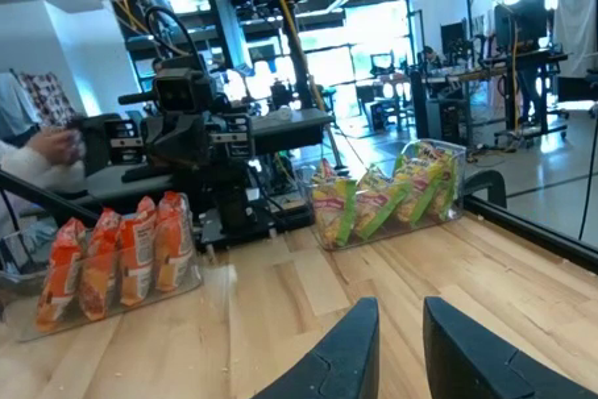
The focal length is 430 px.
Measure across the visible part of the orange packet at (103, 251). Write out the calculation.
Real size: about 15.3 cm
Edges: (92, 319), (110, 210)
Size in the image = sqrt((110 - 92)^2 + (319 - 210)^2) = 110 px
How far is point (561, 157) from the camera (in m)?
4.27
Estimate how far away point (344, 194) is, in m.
0.62
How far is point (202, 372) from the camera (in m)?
0.41
